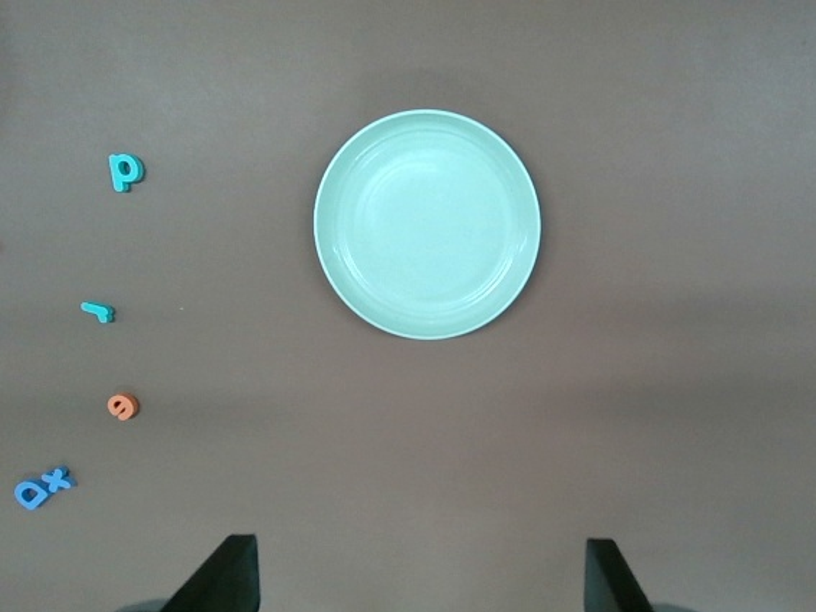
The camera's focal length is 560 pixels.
Operator: Camera distance of the blue plate?
Options: 20 inches | 10 inches
Robot: 20 inches
Operator: How far do you reckon the blue plate at (426, 212) is from the small blue letter at (125, 169)?
Options: 20 inches | 11 inches
Robot: 11 inches
Operator: The blue plate width?
Options: 28 inches | 8 inches | 15 inches
Robot: 8 inches
Operator: Could you estimate how far the small blue letter at (125, 169) is from the camera?
Options: 20 inches | 40 inches
Robot: 20 inches
